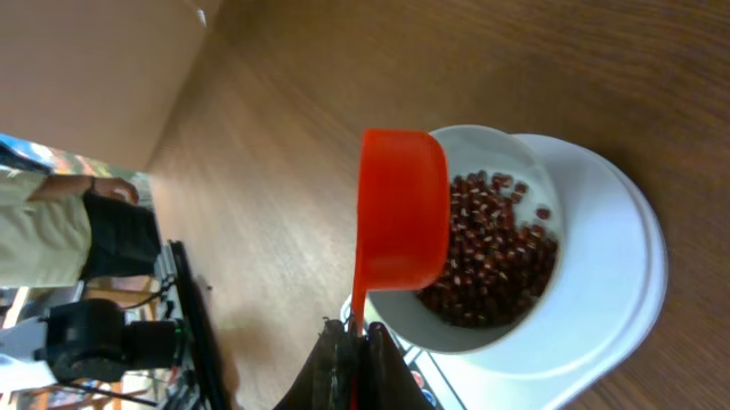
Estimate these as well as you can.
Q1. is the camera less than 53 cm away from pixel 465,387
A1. yes

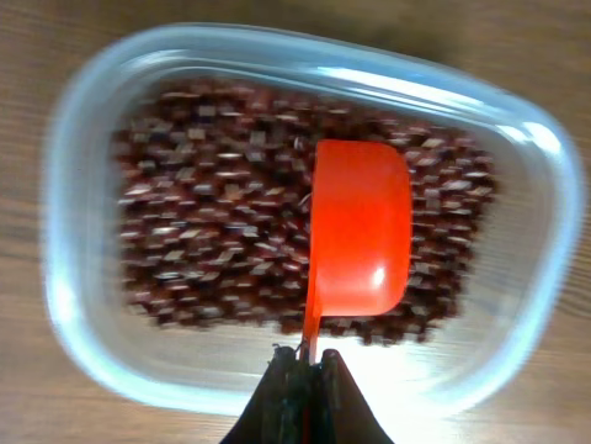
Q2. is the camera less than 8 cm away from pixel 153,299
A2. no

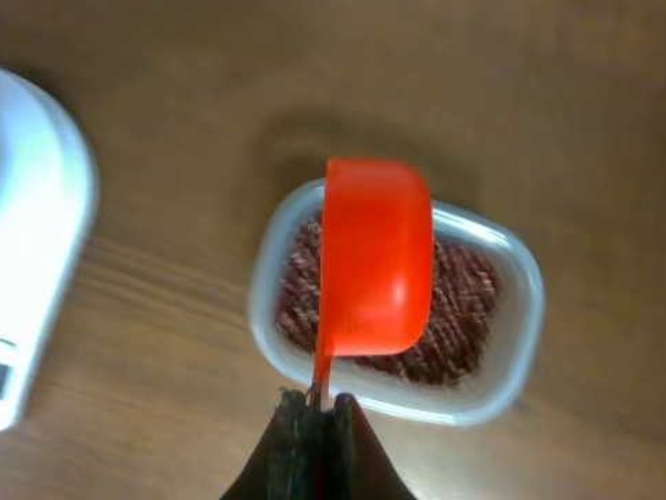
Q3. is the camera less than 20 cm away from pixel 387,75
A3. no

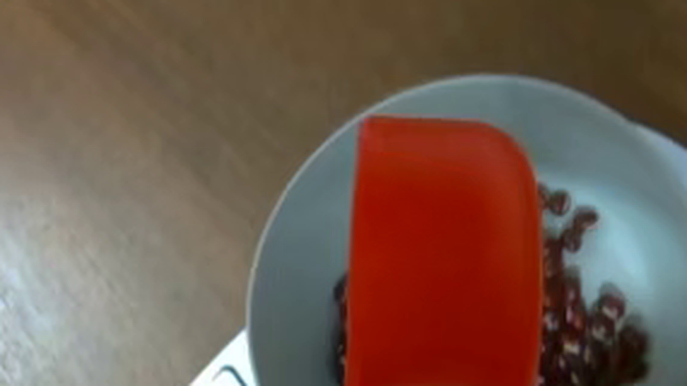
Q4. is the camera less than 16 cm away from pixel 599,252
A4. no

